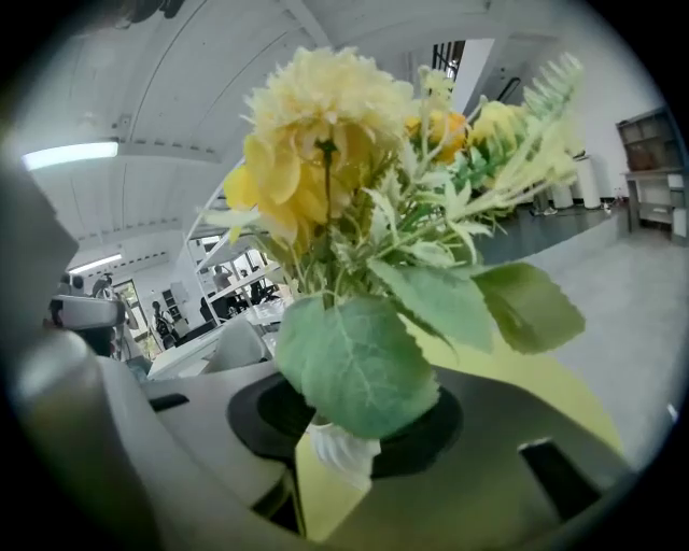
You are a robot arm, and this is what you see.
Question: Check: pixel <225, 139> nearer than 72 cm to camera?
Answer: nope

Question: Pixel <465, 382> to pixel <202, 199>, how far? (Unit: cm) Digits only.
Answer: 359.2

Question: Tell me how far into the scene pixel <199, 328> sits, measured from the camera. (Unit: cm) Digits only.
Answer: 99.5

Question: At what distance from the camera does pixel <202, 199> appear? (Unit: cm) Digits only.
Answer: 214.2

